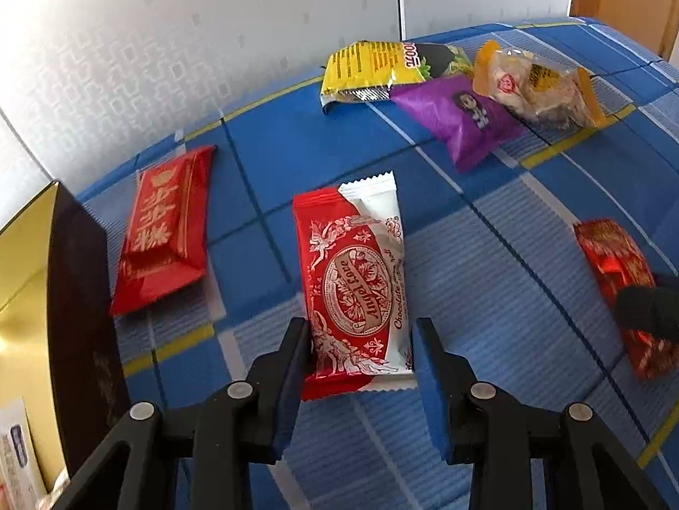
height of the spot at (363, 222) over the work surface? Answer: 0.022 meters.
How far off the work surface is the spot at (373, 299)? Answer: 0.019 meters.
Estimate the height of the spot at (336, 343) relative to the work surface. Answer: 0.018 meters.
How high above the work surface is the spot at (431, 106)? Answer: 0.026 meters.
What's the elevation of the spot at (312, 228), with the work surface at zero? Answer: 0.020 meters.
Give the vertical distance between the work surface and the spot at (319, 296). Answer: 0.020 meters.
